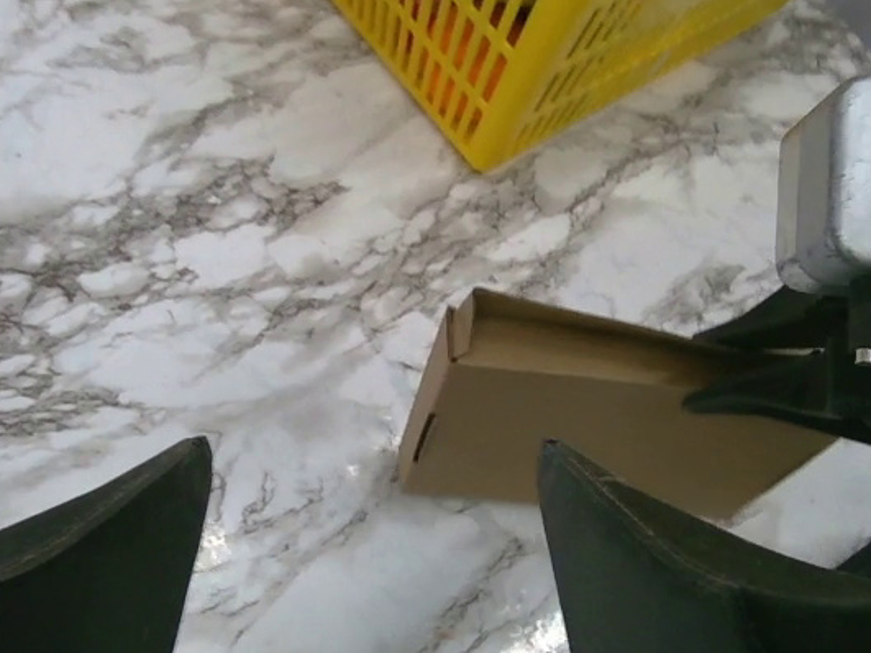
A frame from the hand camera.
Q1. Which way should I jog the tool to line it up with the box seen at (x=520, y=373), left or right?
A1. Right.

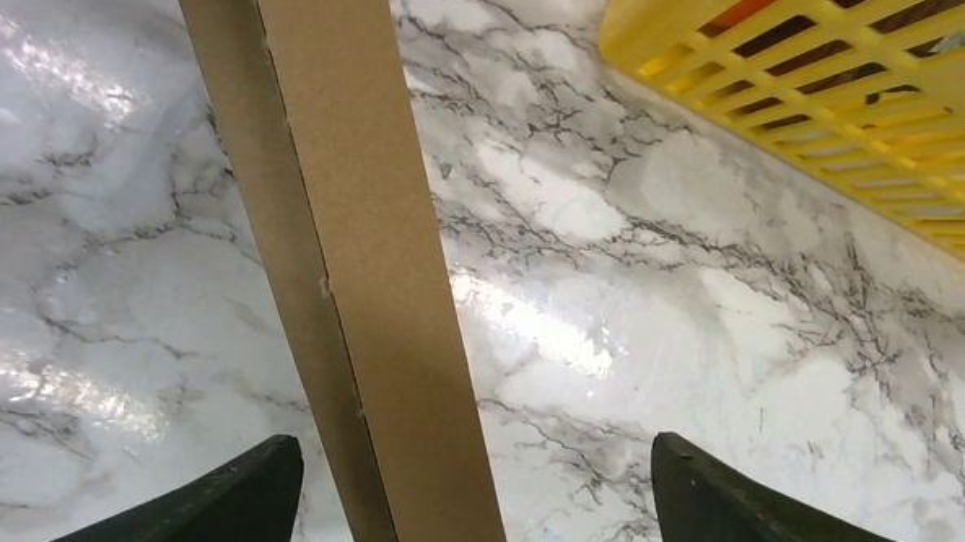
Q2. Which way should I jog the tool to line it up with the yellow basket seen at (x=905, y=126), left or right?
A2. Right.

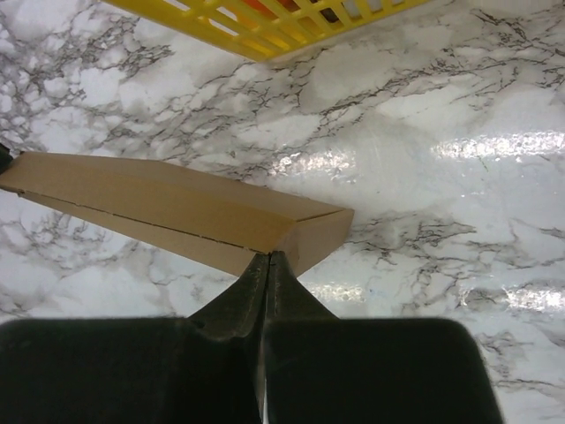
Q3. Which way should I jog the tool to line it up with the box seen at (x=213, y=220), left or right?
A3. Left.

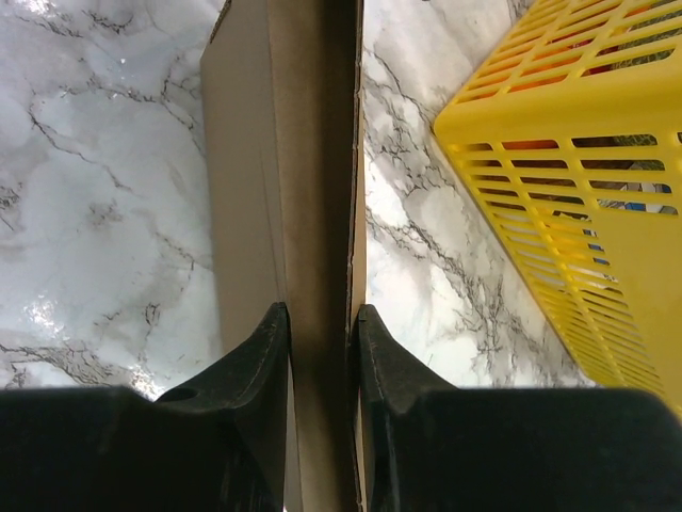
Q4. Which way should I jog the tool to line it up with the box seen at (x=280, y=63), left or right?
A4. Left.

